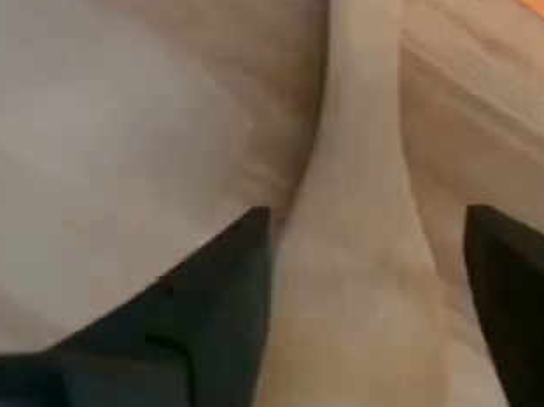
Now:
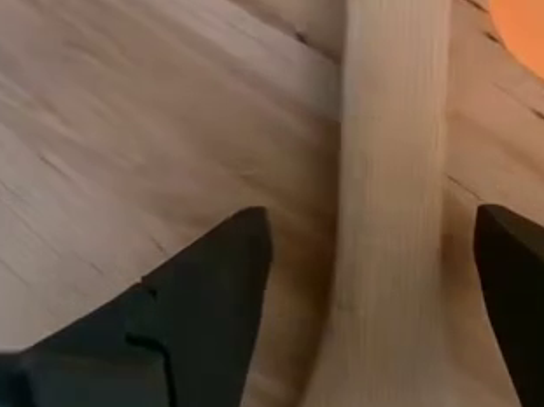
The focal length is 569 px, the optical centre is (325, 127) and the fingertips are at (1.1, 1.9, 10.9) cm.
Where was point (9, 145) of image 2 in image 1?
[87, 9]
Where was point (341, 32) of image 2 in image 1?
out of view
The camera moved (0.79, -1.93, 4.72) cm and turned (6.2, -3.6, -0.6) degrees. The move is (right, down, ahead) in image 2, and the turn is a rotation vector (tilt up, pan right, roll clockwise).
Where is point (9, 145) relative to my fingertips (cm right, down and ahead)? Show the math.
Same point in image 1: (87, 9)
Lens distortion: small
Corrected for the turn = (87, 9) rotated by (-6.2, 3.6, 0.6) degrees = (132, 72)
Disparity in x = 132 - 9 = 123 px
Pixels from centre = 132 - 325 = -193 px
Depth = (focal length · move right - pixels from centre · move ahead) / disparity = (569 · 0.79 - (-193) · 4.72) / 123 = (449.51 - (-910.96)) / 123 = 1360.47 / 123 = 11.1 cm
Right of the camera = (x - centre x) · depth / focal length = (9 - 325) · 11.1 / 569 = -6.2 cm
Down from the camera = (y - centre y) · depth / focal length = (145 - 127) · 11.1 / 569 = 0.4 cm
From the fingertips = (right, down, depth) - fingertips = (-6.2, 0.4, 11.1) - (1.1, 1.9, 10.9) = (-7.3, -1.5, 0.2) cm
If I closed now, would that point be between the fingertips? no
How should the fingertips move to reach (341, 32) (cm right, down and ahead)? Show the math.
Same point in image 1: out of view, so can't triangulate
Estimated depth ≈ 11.5 cm
Right of the camera = (x - centre x) · depth / focal length = (341 - 325) · 11.5 / 569 = 0.3 cm
Down from the camera = (y - centre y) · depth / focal length = (32 - 127) · 11.5 / 569 = -1.9 cm
From the fingertips = (right, down, depth) - fingertips = (0.3, -1.9, 11.5) - (1.1, 1.9, 10.9) = (-0.8, -3.8, 0.6) cm
If I closed now, would that point be between the fingertips? no
